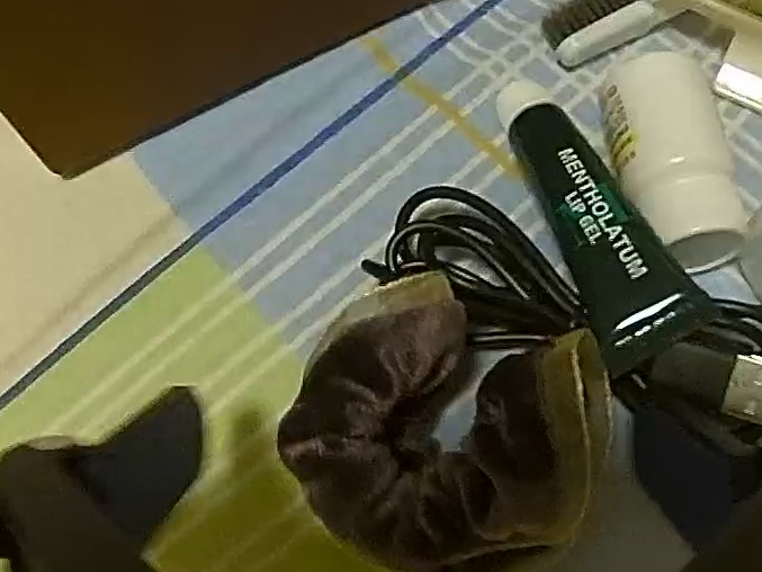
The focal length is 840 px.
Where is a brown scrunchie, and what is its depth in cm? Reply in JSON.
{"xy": [481, 508], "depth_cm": 13.8}
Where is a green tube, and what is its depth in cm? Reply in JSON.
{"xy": [643, 304], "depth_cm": 16.2}
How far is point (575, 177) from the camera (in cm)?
18.2
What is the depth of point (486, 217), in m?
0.186
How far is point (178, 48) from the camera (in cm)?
20.0
